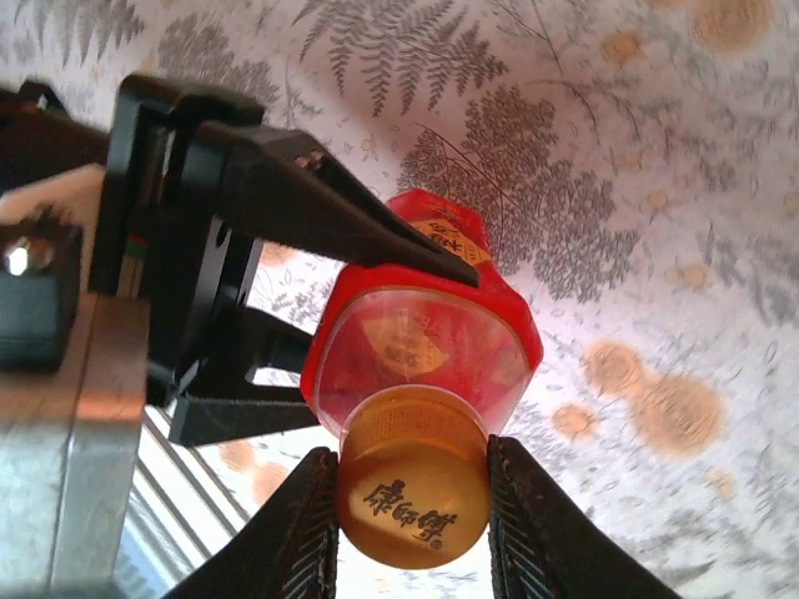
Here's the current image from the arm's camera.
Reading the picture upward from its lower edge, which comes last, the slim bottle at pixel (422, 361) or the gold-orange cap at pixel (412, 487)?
The slim bottle.

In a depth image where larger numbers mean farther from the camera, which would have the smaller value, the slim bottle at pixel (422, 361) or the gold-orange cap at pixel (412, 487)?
The gold-orange cap.

